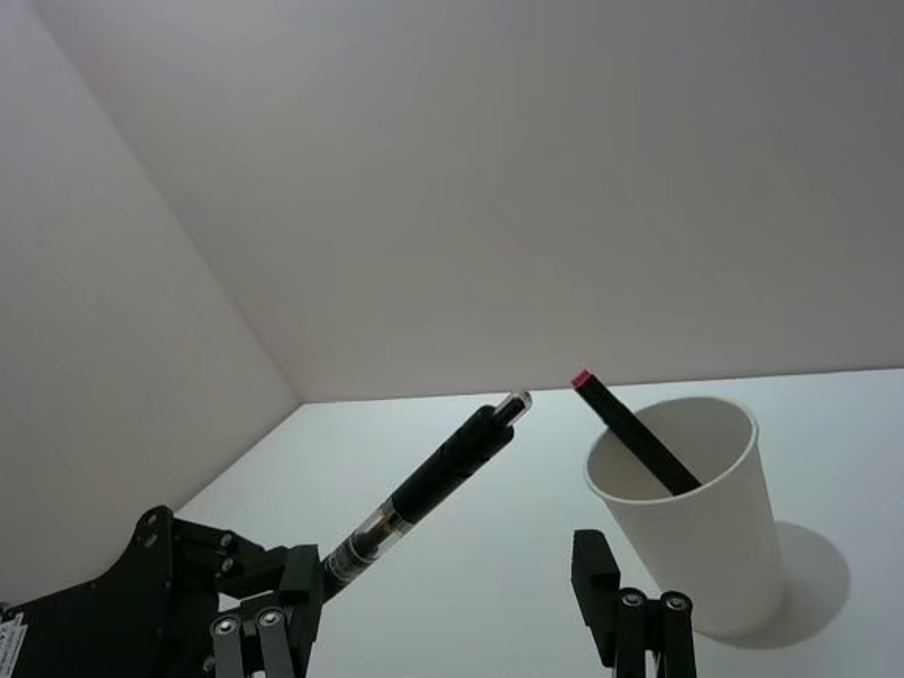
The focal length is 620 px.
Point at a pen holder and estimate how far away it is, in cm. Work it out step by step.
Location: (708, 545)
Endpoints: (624, 532), (768, 506)
Size in pixels = √((768 - 624)² + (532 - 506)²) = 146 px
Actual size ≈ 7.2 cm
Depth = focal length · actual size / size in pixels = 620 · 7.2 / 146 = 30.6 cm
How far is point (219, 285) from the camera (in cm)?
92.8
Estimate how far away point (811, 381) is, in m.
0.466
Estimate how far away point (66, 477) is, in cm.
79.9
